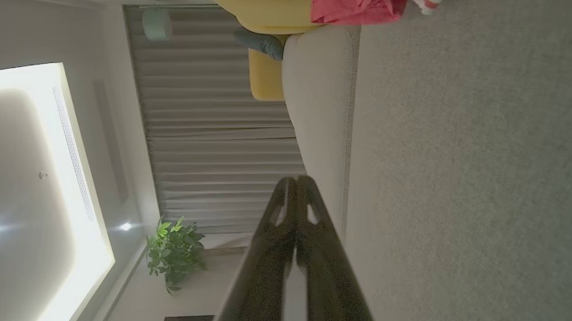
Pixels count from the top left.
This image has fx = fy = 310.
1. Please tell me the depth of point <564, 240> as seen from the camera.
Approximately 11.6 cm.
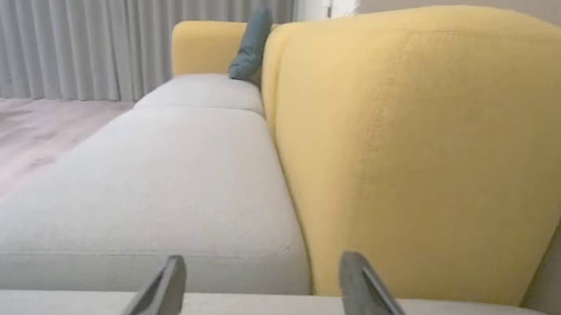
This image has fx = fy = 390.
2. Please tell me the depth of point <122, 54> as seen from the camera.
Approximately 359.5 cm.
